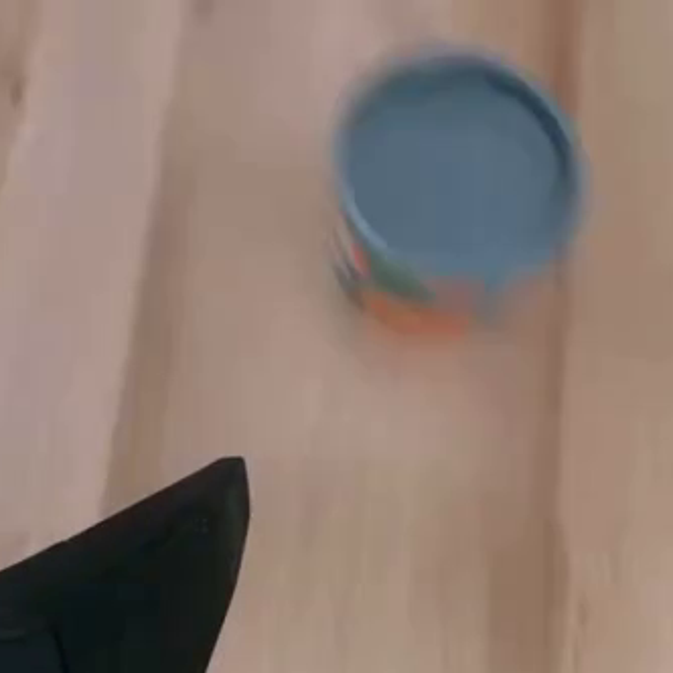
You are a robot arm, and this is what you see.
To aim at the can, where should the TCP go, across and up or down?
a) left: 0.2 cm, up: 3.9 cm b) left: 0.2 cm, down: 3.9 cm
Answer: a
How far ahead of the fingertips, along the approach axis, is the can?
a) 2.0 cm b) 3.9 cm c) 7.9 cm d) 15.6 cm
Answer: c
